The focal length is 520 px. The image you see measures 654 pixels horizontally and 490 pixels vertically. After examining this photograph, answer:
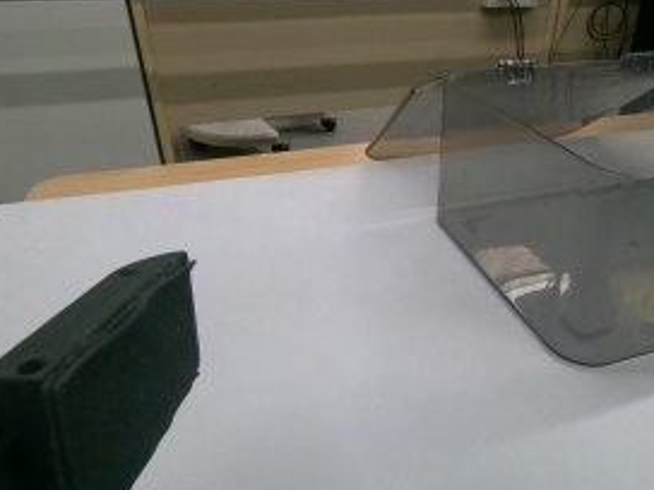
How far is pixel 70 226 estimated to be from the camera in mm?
368

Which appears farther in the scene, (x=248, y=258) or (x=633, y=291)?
(x=248, y=258)

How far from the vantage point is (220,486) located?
0.20 metres

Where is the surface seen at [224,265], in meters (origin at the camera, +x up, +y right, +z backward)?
(-0.012, -0.060, -0.322)

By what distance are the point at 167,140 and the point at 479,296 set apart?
127.6 centimetres

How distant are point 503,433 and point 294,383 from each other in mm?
93

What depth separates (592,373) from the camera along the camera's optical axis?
231 mm

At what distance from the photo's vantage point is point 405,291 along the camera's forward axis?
11.48 inches

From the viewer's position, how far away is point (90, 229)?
0.36 metres

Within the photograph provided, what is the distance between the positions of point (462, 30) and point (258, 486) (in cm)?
149.8

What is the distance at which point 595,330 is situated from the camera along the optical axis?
22.3cm

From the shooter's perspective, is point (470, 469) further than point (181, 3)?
No

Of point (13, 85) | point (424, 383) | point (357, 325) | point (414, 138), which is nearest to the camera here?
point (424, 383)

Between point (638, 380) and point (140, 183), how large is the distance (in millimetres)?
406

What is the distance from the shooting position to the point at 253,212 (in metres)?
0.38

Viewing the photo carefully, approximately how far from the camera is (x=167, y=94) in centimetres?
137.5

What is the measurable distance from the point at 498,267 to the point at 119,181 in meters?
0.34

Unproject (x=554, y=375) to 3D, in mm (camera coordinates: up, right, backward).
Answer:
(-60, 105, -231)

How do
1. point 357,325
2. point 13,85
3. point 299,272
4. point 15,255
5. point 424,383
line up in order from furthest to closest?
1. point 13,85
2. point 15,255
3. point 299,272
4. point 357,325
5. point 424,383

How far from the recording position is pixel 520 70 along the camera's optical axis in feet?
1.08

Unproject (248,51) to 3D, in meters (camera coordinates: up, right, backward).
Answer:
(0.499, -0.197, -1.366)

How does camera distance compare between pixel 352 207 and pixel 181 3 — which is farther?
pixel 181 3

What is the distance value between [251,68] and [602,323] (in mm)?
1311
